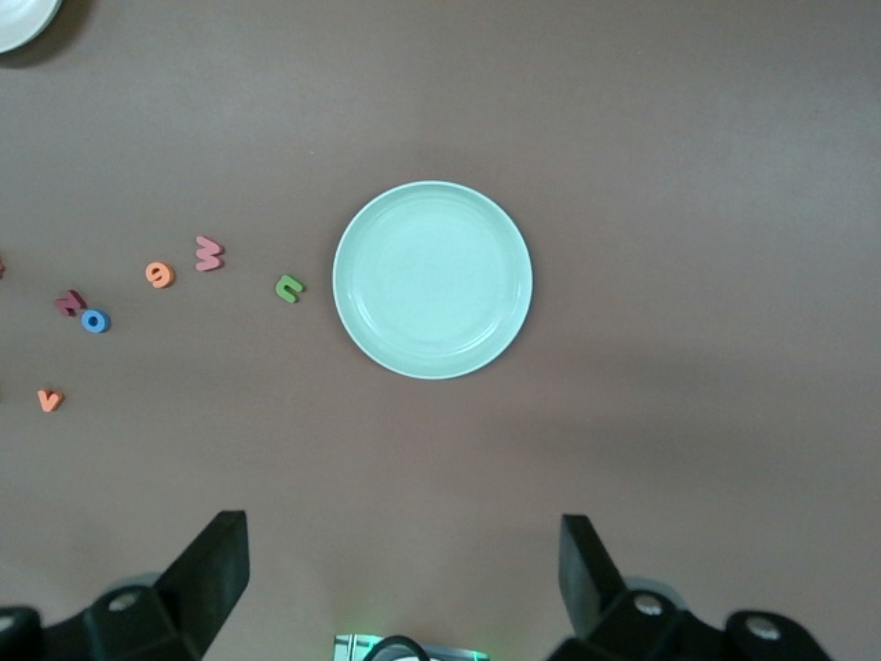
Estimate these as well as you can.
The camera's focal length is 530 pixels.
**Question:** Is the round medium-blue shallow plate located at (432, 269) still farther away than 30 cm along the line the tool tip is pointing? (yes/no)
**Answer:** Yes

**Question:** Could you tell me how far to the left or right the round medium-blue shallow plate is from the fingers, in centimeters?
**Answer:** Right: 0.3 cm

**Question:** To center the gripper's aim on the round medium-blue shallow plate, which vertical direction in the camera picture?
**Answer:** Up

